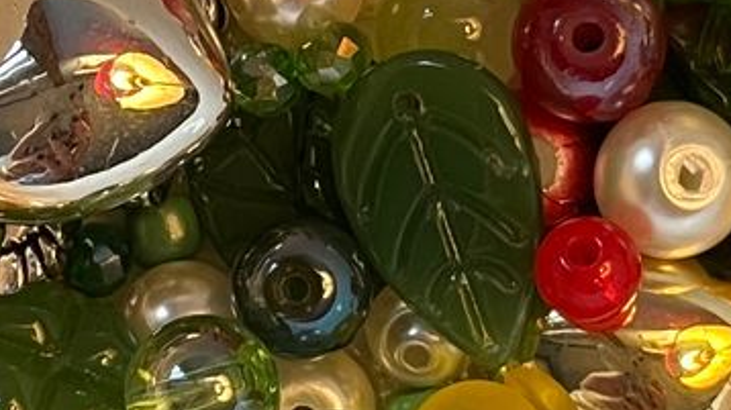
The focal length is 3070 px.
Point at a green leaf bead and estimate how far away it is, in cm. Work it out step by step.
Position in the image: (444, 196)
Opposite edges: (395, 58), (497, 364)
Apparent size = √((497 - 395)² + (364 - 58)²) = 323 px
Actual size ≈ 1.7 cm
Distance from the camera = focal length × actual size / apparent size = 3070 × 1.7 / 323 = 16.2 cm
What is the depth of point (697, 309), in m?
0.17
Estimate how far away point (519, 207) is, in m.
0.16
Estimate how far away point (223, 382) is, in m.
0.16
